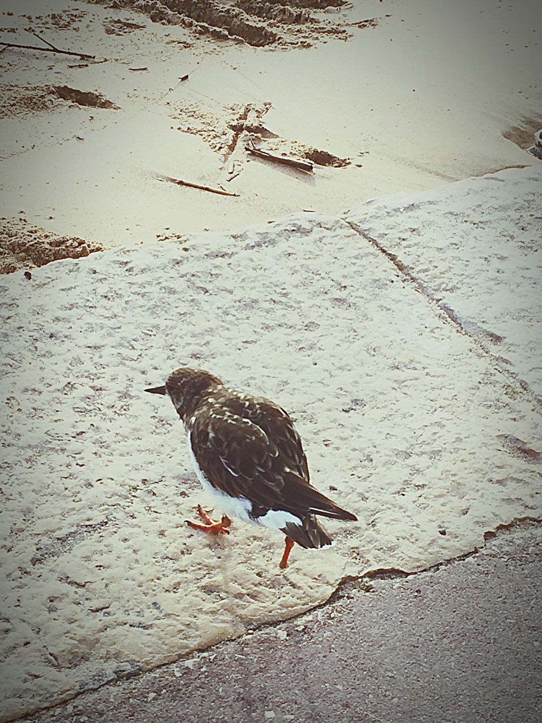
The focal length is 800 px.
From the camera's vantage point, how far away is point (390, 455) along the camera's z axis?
2221 millimetres

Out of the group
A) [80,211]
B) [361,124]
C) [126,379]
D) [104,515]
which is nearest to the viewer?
[104,515]

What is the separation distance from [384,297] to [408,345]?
0.26m

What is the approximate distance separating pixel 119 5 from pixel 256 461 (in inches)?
169

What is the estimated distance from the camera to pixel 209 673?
5.65 feet

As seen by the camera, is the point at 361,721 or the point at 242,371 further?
the point at 242,371

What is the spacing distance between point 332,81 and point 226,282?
2163 millimetres

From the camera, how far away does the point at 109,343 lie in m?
2.56

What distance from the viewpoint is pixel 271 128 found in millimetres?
4012

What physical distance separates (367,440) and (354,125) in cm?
235

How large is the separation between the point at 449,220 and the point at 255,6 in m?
2.66

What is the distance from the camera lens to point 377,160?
12.7ft

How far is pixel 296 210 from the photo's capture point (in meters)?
3.48

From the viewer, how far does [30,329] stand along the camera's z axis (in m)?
2.58

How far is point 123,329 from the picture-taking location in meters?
2.62

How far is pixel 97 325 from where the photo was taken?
2.62 meters

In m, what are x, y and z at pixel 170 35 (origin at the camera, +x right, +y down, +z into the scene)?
(-0.61, -1.99, 4.85)

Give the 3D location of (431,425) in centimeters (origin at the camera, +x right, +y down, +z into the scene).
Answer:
(47, 19, 232)

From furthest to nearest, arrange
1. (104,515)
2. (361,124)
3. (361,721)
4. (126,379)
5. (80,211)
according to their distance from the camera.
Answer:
(361,124)
(80,211)
(126,379)
(104,515)
(361,721)

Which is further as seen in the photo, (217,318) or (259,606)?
(217,318)

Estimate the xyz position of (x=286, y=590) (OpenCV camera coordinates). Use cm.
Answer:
(4, 54, 188)

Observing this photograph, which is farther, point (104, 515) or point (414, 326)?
point (414, 326)

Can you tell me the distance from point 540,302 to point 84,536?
1.71m
